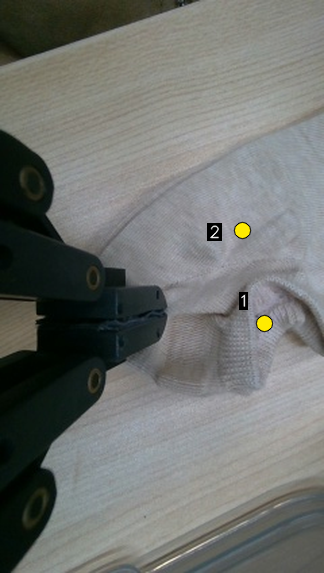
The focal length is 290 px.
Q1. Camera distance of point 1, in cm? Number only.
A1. 10.0

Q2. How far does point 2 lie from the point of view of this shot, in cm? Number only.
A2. 11.7

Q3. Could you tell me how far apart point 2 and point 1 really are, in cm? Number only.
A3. 3.9

